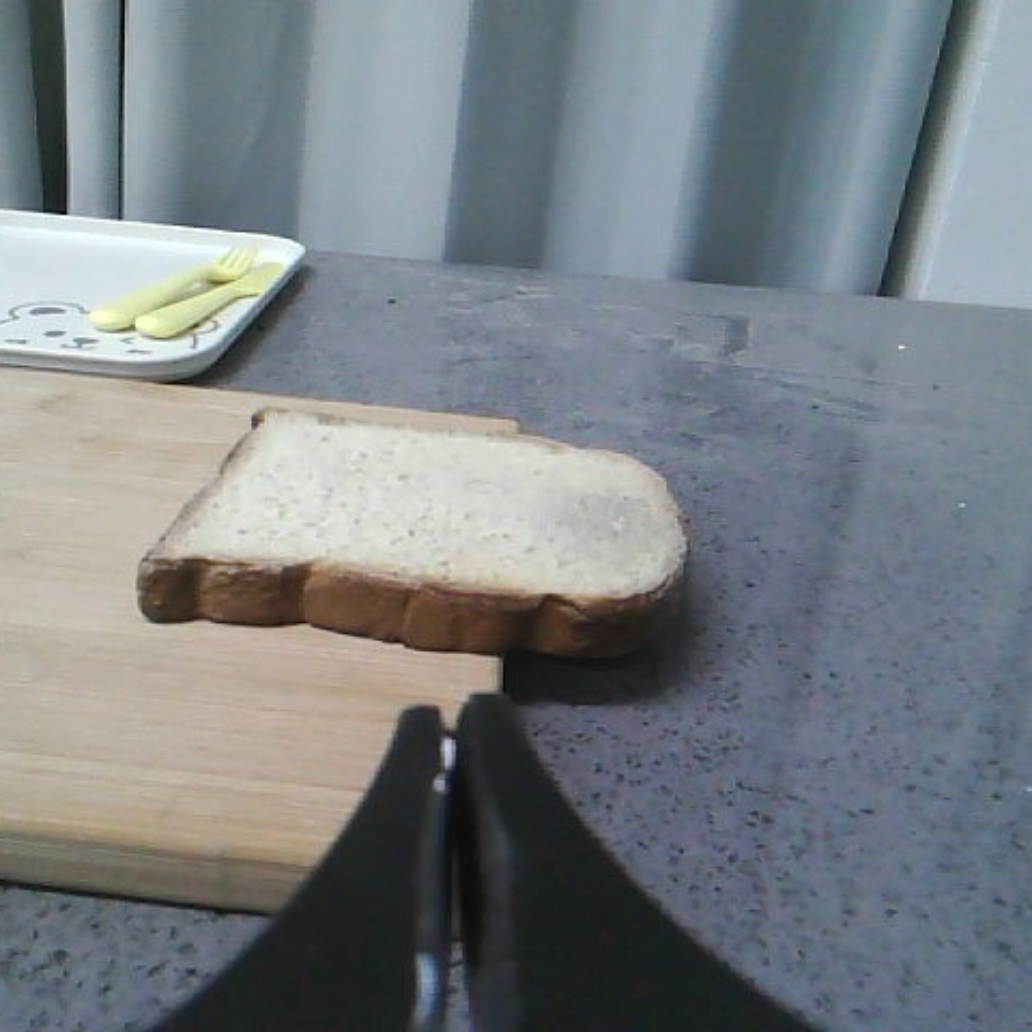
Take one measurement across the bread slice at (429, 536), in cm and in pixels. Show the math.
True span ~ 13.4 cm
Endpoints: (181, 512), (682, 562)
Span in pixels = sqrt((682 - 181)**2 + (562 - 512)**2) = 503 px
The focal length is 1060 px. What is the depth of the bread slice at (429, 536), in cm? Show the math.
Depth = focal length * true span / span in pixels = 1060 * 13.4 / 503 = 28.2 cm
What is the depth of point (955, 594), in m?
0.344
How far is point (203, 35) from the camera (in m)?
0.699
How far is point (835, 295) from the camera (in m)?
0.718
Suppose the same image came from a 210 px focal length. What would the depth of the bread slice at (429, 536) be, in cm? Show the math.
Depth = focal length * true span / span in pixels = 210 * 13.4 / 503 = 5.6 cm
